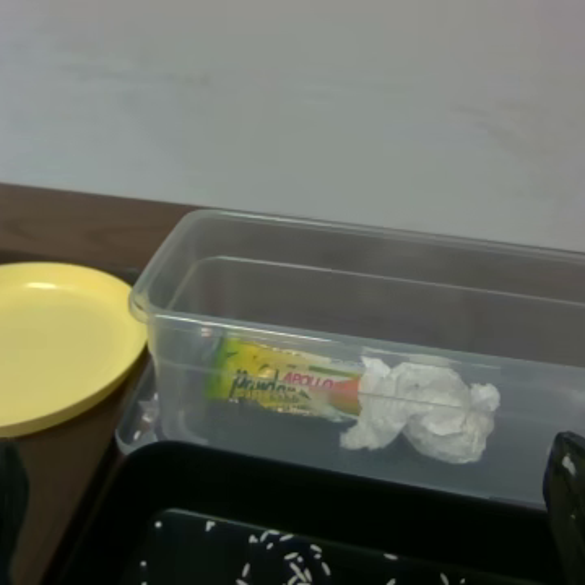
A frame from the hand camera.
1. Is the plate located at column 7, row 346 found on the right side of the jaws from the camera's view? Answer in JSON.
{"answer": false}
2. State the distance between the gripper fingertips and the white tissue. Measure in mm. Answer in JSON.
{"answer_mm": 181}
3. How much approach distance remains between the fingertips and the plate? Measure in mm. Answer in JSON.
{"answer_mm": 245}
